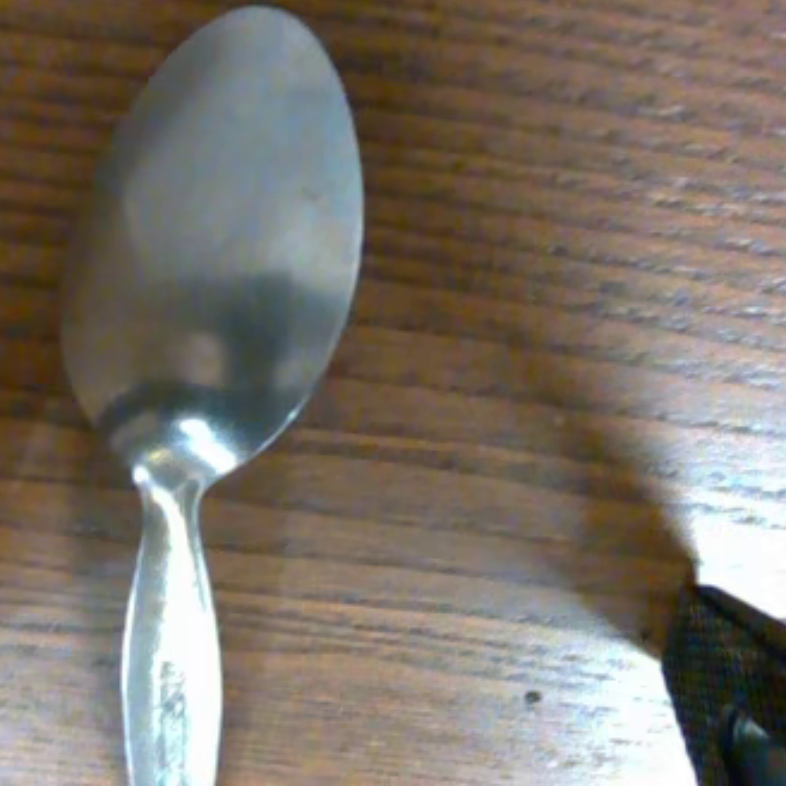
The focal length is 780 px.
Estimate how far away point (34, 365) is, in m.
0.09
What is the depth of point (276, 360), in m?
0.07
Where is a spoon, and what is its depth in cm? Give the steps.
Location: (214, 257)
Edge pixels: (65, 357), (288, 421)
Apparent size = sqrt((288 - 65)^2 + (421 - 357)^2) = 232 px
Real size ≈ 2.2 cm
Depth = focal length * real size / apparent size = 780 * 2.2 / 232 = 7.4 cm
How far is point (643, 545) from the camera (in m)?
0.09
